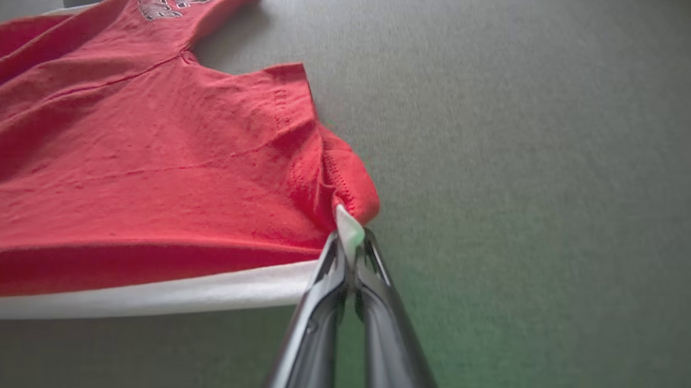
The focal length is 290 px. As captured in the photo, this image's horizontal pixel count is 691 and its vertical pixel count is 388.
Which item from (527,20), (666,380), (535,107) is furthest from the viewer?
(527,20)

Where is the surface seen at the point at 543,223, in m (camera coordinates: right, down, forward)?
(0.095, 0.014, 0.140)

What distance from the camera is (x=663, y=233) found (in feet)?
0.440

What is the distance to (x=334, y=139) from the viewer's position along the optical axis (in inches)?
5.87

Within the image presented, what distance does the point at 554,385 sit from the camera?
11.4 centimetres

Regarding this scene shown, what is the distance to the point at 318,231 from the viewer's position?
12.9cm

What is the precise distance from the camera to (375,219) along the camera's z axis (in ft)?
0.478

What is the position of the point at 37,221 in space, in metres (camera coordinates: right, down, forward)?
(-0.154, 0.014, 0.141)

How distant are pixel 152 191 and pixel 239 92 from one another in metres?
0.071

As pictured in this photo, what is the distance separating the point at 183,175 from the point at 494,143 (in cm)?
16.7

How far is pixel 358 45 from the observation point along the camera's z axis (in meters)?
0.204

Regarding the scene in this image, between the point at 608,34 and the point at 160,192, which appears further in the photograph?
the point at 608,34

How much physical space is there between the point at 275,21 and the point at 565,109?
21.1cm

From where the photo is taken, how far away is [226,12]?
0.711 feet

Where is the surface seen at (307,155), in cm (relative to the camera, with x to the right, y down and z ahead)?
(-1.8, -1.9, 14.3)

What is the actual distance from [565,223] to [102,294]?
214 millimetres

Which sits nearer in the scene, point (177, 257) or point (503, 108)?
point (177, 257)

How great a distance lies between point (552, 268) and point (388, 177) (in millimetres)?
86

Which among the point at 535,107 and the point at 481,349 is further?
the point at 535,107

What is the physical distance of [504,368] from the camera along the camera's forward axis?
0.118 metres

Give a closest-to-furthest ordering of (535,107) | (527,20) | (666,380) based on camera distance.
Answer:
(666,380) → (535,107) → (527,20)

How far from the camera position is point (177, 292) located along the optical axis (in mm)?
122

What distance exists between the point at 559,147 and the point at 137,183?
8.87 inches
